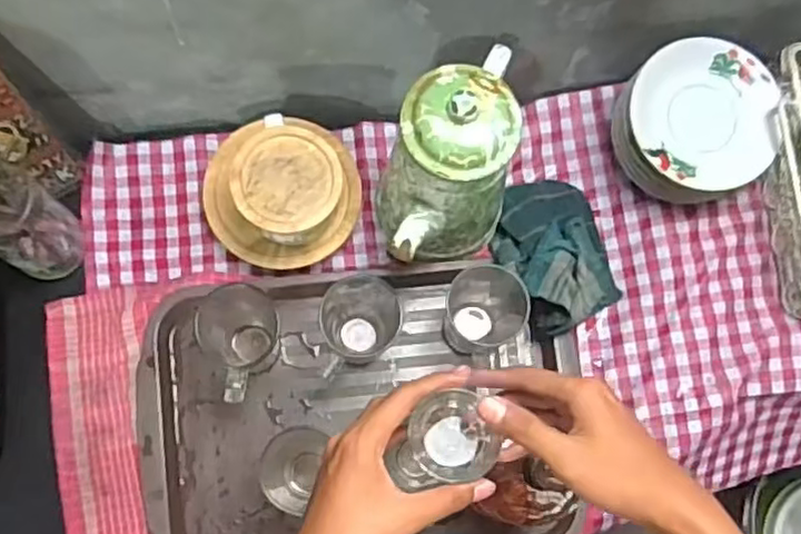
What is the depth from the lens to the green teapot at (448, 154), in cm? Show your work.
Edge pixels: (495, 44), (432, 262)
Real size parallel to the image plane ≈ 20.6 cm
Apparent size = sqrt((495 - 432)^2 + (262 - 44)^2) = 227 px
Focal length ≈ 720 px
Distance = focal length * real size / apparent size = 720 * 20.6 / 227 = 65.3 cm
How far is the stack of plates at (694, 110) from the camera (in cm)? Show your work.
Edge pixels: (609, 131), (778, 132)
Real size parallel to the image plane ≈ 17.1 cm
Apparent size = sqrt((778 - 609)^2 + (132 - 131)^2) = 169 px
Distance = focal length * real size / apparent size = 720 * 17.1 / 169 = 72.9 cm
